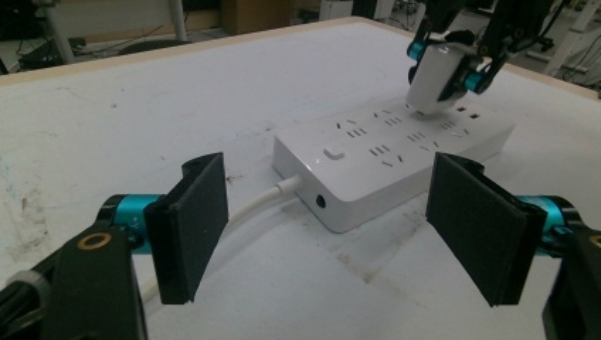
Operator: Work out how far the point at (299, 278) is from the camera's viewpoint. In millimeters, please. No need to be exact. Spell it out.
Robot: one hundred seventy-two millimetres
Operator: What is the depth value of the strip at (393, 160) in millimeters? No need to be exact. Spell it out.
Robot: two hundred seventeen millimetres
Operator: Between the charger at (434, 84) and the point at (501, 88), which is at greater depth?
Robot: the point at (501, 88)
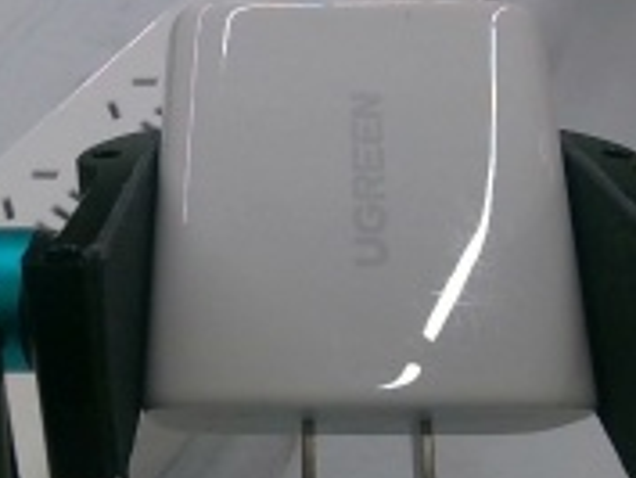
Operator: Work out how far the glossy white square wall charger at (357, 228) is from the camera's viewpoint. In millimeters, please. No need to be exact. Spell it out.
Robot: ninety-four millimetres
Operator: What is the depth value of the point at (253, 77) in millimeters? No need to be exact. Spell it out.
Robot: one hundred one millimetres
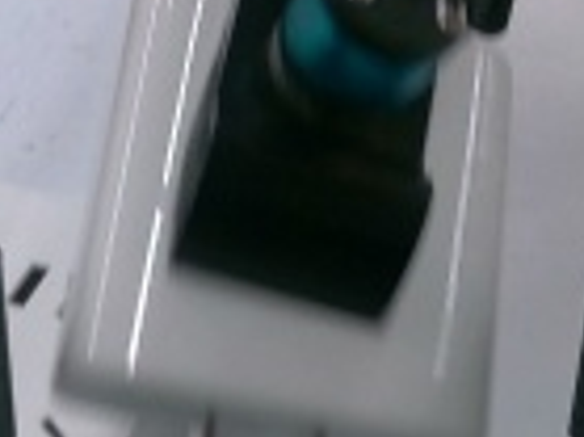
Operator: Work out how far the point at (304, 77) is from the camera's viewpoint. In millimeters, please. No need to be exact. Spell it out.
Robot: ninety millimetres
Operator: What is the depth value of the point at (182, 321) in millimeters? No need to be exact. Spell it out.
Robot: ninety-two millimetres
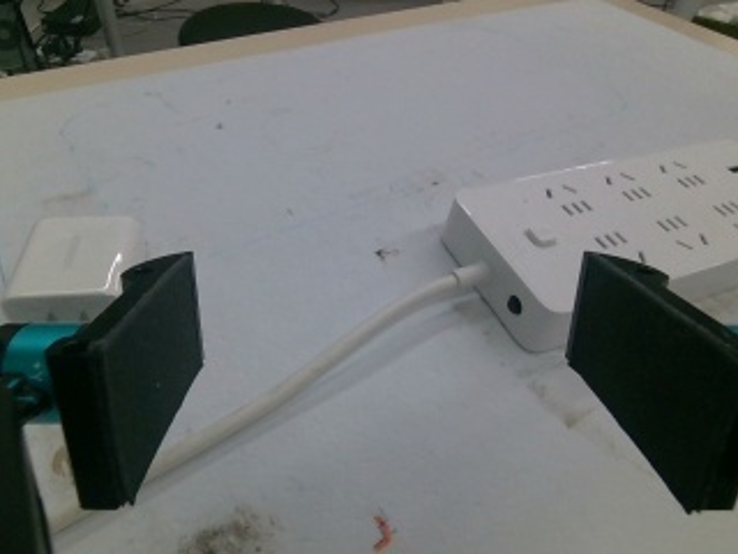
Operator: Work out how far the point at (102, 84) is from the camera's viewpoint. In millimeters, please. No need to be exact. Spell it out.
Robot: three hundred fifty-seven millimetres
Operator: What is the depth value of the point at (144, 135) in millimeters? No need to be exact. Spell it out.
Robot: three hundred eighteen millimetres
